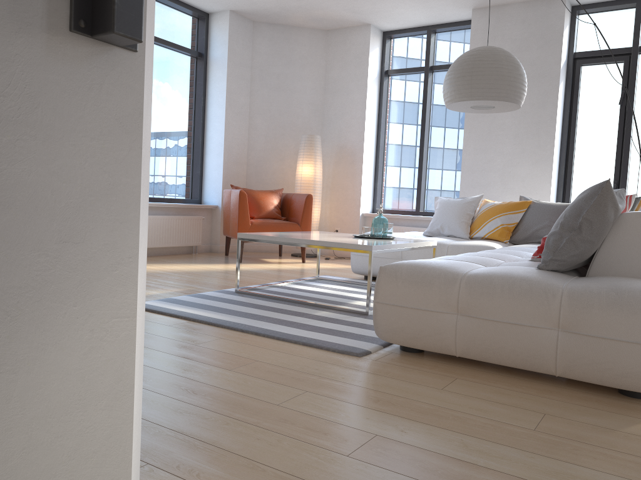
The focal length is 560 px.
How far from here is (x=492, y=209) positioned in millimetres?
5126

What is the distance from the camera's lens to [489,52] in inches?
153

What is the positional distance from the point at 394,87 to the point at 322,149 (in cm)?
125

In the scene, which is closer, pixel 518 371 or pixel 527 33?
pixel 518 371

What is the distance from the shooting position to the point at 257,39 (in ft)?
23.6

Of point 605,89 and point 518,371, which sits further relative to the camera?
point 605,89

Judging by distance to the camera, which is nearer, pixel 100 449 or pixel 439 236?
pixel 100 449

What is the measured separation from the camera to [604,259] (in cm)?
256

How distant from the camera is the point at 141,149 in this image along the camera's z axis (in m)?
0.93

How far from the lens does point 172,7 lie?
261 inches

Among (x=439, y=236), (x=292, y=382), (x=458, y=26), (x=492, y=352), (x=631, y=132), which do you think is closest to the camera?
(x=292, y=382)

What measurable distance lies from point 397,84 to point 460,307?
5506mm

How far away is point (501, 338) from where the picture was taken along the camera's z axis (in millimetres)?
2313

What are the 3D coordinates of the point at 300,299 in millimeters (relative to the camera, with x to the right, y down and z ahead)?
(-137, 415, 3856)

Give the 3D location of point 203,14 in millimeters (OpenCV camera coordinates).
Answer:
(-1457, -2802, 6893)

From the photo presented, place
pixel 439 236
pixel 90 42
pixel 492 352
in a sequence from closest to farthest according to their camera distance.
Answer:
pixel 90 42 < pixel 492 352 < pixel 439 236

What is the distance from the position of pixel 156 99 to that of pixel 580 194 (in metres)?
5.30

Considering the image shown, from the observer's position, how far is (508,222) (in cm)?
500

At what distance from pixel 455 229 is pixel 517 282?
9.80 ft

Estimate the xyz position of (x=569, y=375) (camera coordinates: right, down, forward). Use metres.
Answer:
(0.98, 0.54, 2.19)

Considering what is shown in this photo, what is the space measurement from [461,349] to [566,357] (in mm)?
424

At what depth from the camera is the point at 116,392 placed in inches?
36.4

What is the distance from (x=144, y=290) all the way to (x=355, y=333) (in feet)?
6.47
